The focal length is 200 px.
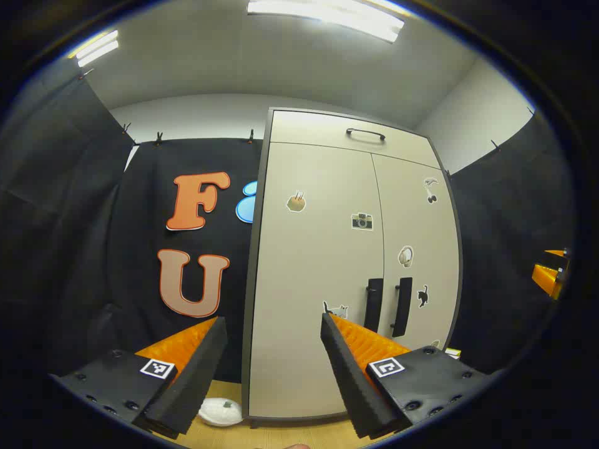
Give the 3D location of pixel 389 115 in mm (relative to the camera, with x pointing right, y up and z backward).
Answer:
(1209, 1553, -1991)

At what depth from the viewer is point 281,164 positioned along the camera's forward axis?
425mm

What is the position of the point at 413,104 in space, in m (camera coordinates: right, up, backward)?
(1.463, 1.614, -1.683)

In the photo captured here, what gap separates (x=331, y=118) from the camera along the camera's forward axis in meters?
0.502

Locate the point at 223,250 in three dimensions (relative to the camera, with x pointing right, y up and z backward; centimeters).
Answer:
(-30.7, -12.0, -75.8)

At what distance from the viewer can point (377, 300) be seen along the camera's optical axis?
1.051ft

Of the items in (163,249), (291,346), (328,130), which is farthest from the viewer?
(163,249)

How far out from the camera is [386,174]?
1.486 feet

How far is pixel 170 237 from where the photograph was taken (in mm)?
724

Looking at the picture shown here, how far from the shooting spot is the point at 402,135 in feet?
1.705

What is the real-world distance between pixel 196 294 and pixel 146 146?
961mm

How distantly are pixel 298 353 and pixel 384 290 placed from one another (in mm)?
222

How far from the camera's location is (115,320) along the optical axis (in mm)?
478

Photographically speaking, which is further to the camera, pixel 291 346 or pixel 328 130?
pixel 328 130

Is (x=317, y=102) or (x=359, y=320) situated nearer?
(x=359, y=320)

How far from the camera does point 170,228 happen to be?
0.734 meters

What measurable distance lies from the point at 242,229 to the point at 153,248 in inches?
16.56

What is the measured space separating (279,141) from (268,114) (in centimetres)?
13.7

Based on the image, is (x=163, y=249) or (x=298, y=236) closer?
(x=298, y=236)

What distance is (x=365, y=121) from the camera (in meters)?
0.517

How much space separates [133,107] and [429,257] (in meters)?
3.080

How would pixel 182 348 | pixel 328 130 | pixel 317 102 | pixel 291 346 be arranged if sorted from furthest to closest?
pixel 317 102 → pixel 328 130 → pixel 291 346 → pixel 182 348

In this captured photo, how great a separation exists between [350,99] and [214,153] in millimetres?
1912
